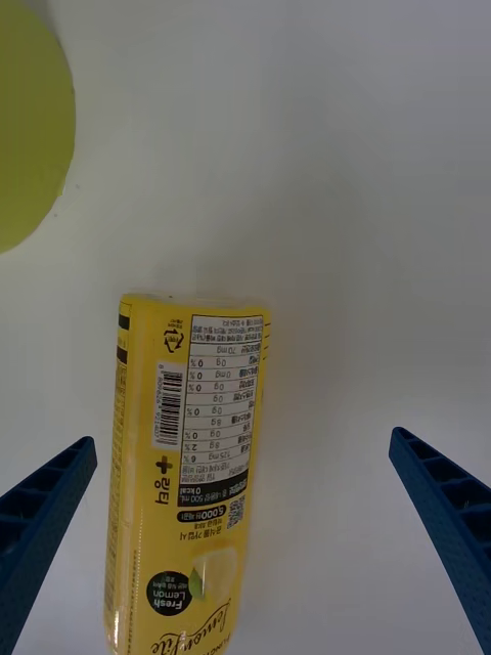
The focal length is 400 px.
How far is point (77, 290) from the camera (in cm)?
23.0
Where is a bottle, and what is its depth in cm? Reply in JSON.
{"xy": [188, 401], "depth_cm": 14.6}
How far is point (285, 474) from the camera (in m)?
0.203
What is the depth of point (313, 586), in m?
0.204
